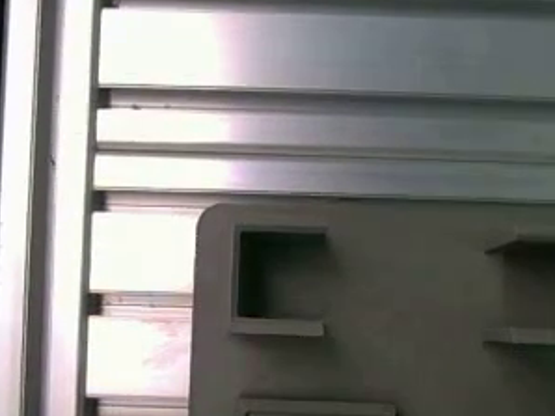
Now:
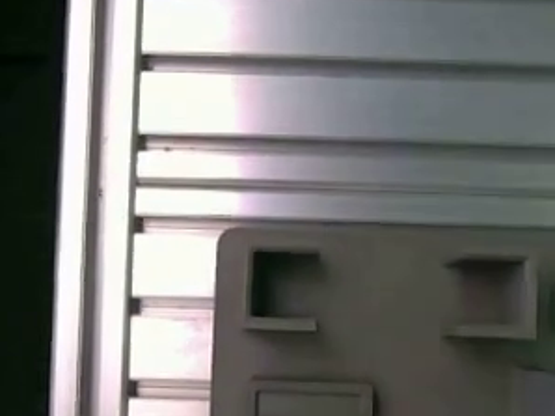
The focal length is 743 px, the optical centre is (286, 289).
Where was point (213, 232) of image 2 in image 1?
[192, 210]
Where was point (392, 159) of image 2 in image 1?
[416, 119]
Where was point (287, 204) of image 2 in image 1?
[284, 175]
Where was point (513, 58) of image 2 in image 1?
out of view
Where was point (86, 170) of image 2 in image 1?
[32, 133]
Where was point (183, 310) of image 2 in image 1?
[154, 309]
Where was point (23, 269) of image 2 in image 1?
hidden
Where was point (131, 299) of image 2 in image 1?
[89, 294]
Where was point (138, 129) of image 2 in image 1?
[98, 82]
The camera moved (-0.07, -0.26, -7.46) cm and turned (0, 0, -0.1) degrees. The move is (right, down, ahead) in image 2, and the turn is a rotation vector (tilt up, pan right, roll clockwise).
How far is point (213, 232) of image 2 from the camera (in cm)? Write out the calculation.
Match in image 1: (192, 210)
Lens distortion: small
Without the rotation = (192, 210) rotated by (0, 0, 0.1) degrees = (192, 210)
Shift in y = 210 − 232 = -22 px
Pixels from centre = 210 − 289 = -79 px
Depth = (focal length × move down − pixels from centre × move ahead) / shift = (743 × (-0.26) − (-79) × (-7.46)) / (-22) = (-193.18 − 589.34) / (-22) = -782.52 / (-22) = 35.6 cm
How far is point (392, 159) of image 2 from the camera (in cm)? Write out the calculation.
Match in image 1: (416, 119)
Lens distortion: small
Without the rotation = (416, 119) rotated by (0, 0, 0.1) degrees = (416, 119)
Shift in y = 119 − 159 = -40 px
Pixels from centre = 119 − 289 = -170 px
Depth = (focal length × move down − pixels from centre × move ahead) / shift = (743 × (-0.26) − (-170) × (-7.46)) / (-40) = (-193.18 − 1268.2) / (-40) = -1461.38 / (-40) = 36.5 cm
